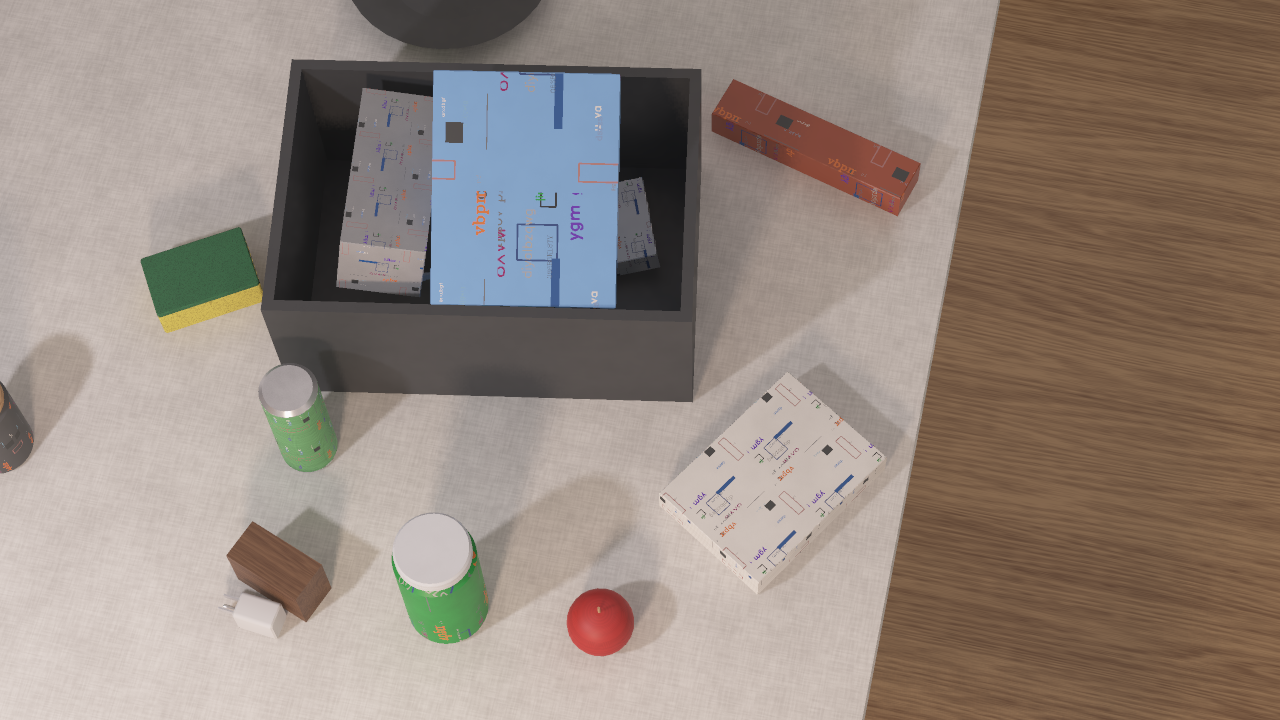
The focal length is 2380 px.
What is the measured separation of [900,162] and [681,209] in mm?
217

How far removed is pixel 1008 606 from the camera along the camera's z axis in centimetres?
277.9

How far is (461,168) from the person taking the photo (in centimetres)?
208.5

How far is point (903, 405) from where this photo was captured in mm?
2230

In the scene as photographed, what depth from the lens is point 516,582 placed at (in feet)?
7.10

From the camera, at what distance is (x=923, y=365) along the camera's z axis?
2247 millimetres

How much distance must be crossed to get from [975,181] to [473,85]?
3.622 ft

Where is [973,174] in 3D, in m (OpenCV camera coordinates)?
(0.424, -0.236, 3.027)

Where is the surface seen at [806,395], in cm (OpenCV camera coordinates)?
(15.4, 3.3, 220.2)

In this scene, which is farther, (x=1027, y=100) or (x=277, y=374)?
(x=1027, y=100)

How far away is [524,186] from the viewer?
6.842 ft

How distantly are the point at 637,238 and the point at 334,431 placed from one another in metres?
0.34

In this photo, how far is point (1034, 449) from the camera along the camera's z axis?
9.394 ft

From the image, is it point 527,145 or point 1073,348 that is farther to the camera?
point 1073,348

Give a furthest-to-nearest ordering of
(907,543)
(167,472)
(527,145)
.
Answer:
(907,543), (167,472), (527,145)

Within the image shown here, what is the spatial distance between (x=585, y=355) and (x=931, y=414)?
838 millimetres

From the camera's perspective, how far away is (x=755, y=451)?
217.9 centimetres
